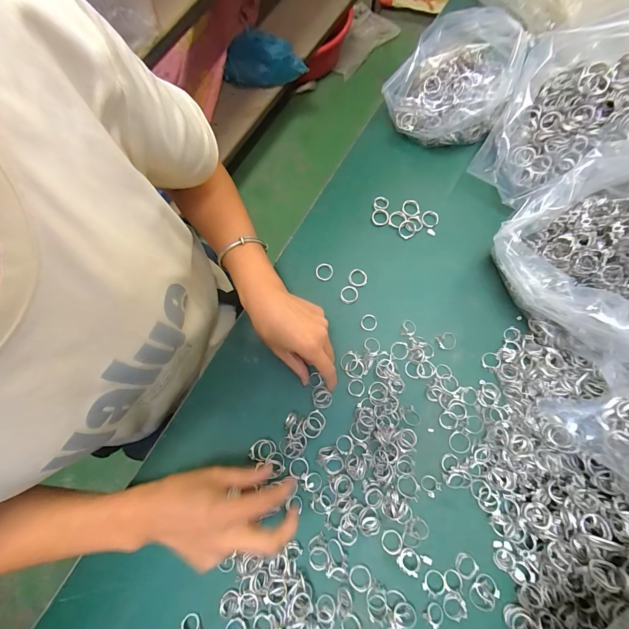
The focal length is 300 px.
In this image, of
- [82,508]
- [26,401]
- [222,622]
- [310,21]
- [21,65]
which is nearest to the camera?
[21,65]

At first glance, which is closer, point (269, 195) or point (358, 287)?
point (358, 287)

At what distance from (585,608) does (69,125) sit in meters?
0.533

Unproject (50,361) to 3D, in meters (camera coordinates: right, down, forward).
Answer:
(-0.165, 0.029, 0.189)

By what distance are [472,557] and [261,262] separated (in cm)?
38.4

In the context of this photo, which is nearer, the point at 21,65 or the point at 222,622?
the point at 21,65

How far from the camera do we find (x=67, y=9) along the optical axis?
151mm

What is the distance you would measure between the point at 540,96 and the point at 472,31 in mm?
114

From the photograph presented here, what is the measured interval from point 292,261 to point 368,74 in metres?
1.364

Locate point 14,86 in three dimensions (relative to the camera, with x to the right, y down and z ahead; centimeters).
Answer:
(-14.5, -11.0, 14.6)

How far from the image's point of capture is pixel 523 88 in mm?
347

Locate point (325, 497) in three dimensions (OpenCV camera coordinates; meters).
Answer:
(0.012, 0.199, 0.329)

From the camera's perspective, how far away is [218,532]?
0.800ft

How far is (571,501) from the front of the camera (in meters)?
0.285

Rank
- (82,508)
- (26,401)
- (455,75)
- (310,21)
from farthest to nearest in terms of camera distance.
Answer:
(310,21) → (455,75) → (82,508) → (26,401)

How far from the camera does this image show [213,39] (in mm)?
992

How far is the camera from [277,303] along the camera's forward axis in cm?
31.7

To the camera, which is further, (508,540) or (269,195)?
(269,195)

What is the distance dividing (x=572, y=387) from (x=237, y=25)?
4.759 ft

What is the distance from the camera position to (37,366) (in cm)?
18.5

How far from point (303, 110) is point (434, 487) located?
1478 mm

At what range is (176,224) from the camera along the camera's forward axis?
0.245 m

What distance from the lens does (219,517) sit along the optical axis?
0.810 ft
